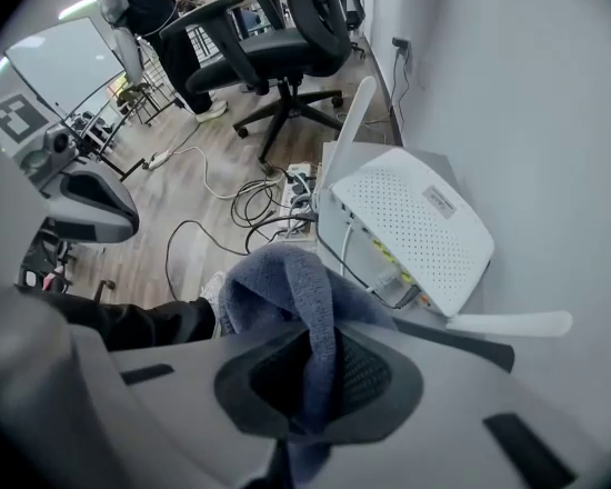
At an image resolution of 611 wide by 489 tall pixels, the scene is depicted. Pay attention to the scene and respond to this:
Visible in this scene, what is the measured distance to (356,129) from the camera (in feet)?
0.428

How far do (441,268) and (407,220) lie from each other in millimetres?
57

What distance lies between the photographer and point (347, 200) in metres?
0.161

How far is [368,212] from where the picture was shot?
15.3 centimetres

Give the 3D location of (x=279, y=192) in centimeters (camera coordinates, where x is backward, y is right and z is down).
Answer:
(-70.1, -11.4, -22.1)

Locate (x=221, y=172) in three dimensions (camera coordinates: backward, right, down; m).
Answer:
(-0.828, -0.462, -0.382)

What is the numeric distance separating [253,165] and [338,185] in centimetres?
77.1

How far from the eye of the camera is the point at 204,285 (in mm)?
643

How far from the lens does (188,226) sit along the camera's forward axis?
75.7 cm

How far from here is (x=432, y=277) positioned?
127 millimetres

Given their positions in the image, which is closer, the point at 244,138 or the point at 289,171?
the point at 289,171

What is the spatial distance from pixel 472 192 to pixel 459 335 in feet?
0.862

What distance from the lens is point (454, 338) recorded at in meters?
0.100

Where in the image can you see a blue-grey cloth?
[292, 298]

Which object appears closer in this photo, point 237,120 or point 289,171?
point 289,171

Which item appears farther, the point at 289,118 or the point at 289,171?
the point at 289,118

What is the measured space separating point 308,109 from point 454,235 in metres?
0.803

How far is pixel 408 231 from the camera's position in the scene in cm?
14.1
